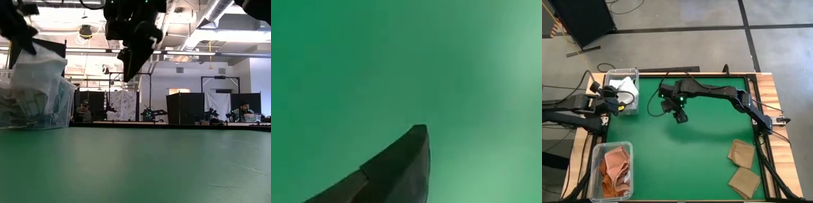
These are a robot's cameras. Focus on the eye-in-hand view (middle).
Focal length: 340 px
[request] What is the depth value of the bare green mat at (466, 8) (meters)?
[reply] 0.225
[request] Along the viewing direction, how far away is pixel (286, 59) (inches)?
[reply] 9.8
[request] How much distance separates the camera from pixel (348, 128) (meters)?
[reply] 0.247
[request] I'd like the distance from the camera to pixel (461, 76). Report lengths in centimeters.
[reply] 23.0
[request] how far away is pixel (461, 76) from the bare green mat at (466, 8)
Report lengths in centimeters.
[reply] 4.7
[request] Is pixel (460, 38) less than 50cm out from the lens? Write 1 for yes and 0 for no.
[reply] 1
